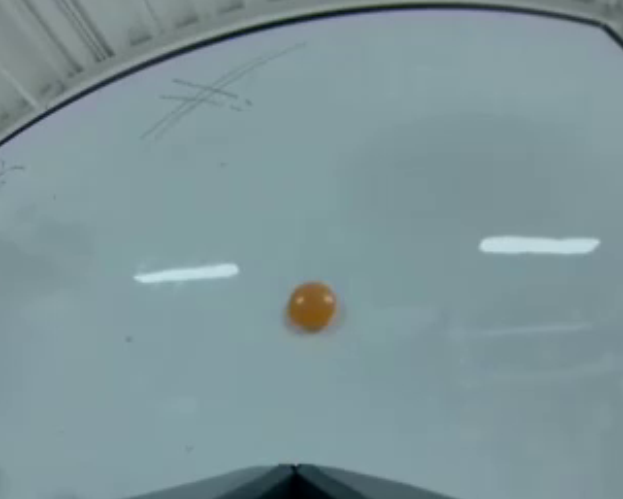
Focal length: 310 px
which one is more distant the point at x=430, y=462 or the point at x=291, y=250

point at x=291, y=250

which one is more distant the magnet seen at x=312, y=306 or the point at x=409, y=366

magnet seen at x=312, y=306

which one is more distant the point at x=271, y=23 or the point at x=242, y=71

point at x=271, y=23

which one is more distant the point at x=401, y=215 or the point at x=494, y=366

point at x=401, y=215

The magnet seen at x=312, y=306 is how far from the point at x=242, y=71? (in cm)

34.9

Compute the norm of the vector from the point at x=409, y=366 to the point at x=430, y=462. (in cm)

5.7

